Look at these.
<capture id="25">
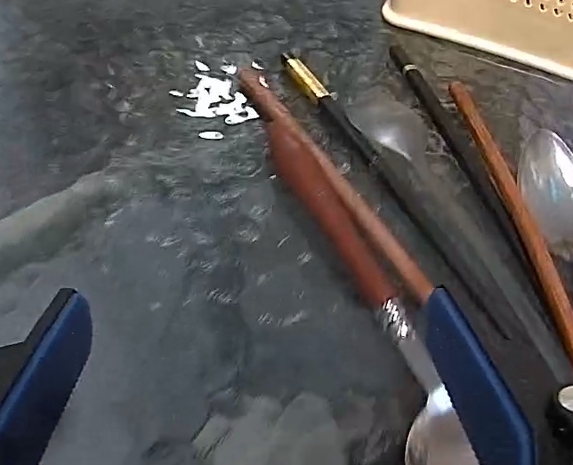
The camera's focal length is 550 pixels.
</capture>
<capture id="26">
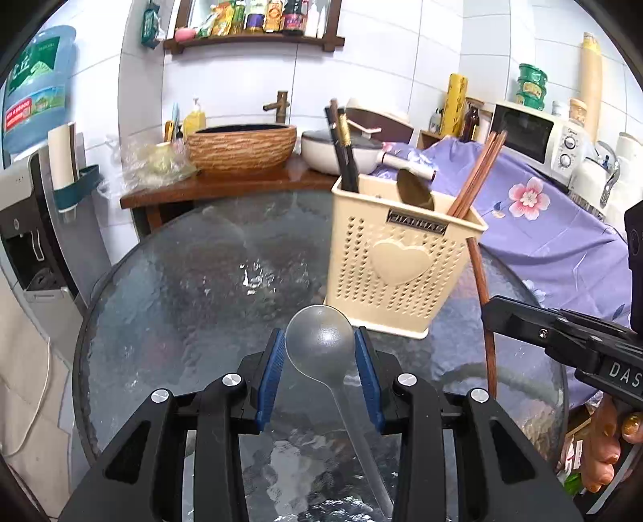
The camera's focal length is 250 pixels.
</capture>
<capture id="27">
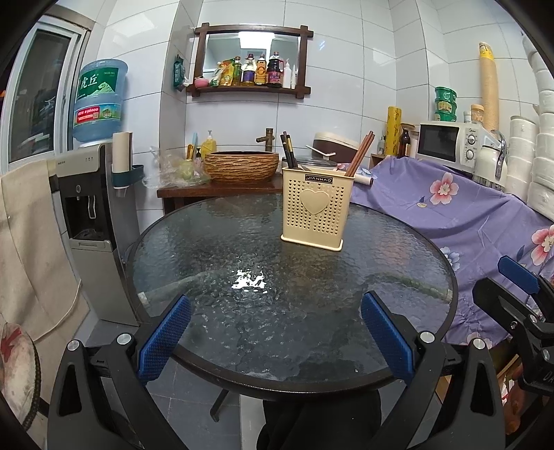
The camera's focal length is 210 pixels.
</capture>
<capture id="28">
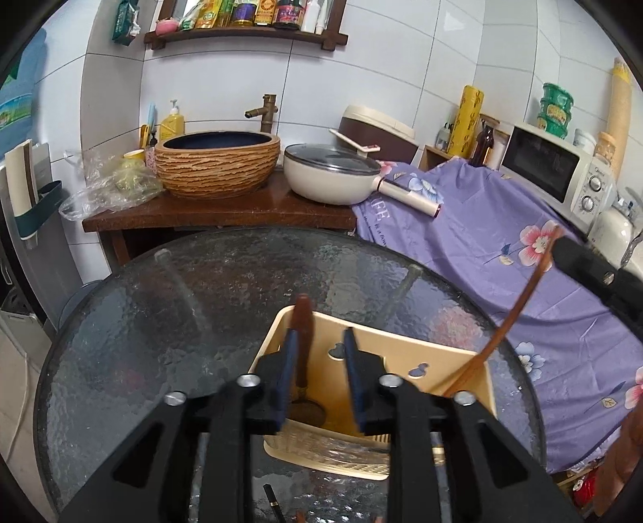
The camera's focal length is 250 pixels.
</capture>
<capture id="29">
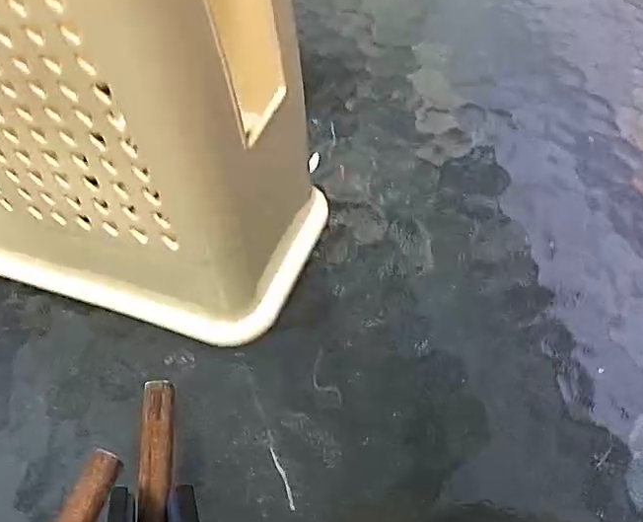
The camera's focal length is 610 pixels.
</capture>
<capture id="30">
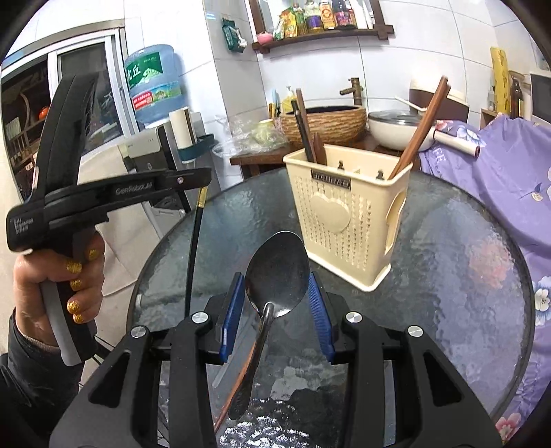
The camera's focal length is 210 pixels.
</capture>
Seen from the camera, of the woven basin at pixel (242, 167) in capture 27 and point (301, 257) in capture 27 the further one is the woven basin at pixel (242, 167) in capture 27.
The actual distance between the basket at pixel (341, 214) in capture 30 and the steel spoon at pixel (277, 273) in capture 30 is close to 12.5 cm.
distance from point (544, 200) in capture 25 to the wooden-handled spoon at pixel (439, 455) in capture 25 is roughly 11.5 cm
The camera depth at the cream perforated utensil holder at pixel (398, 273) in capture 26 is 22.7 cm.
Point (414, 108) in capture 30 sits 60.1 cm from the camera.
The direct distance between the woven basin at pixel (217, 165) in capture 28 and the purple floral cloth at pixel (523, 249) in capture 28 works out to 86.9 cm.
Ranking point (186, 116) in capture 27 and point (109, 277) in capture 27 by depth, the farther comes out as point (186, 116) in capture 27.
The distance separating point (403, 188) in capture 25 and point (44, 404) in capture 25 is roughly 16.8 cm.
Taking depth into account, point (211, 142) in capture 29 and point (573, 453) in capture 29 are 11.2 cm apart.
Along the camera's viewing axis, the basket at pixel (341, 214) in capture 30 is 22.0 cm out.
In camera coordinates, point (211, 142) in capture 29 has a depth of 11.9 cm.
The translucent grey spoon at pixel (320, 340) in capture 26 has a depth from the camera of 12.1 cm.
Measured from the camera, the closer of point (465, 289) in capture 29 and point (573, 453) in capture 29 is point (573, 453) in capture 29.
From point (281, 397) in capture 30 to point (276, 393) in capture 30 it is 0.7 cm.
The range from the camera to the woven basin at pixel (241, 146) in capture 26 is 61.3 cm.
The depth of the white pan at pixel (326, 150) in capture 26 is 68.6 cm.
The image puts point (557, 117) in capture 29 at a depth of 22.5 cm.
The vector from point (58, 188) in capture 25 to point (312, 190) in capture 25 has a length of 10.4 cm.
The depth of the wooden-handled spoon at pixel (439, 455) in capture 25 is 14.0 cm.
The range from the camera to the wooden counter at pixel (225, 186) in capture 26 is 63.9 cm.
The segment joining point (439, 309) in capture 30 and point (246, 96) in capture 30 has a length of 115.0 cm.
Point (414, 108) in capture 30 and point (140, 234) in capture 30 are 146.5 cm apart.
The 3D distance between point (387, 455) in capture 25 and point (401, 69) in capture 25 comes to 19.6 cm.
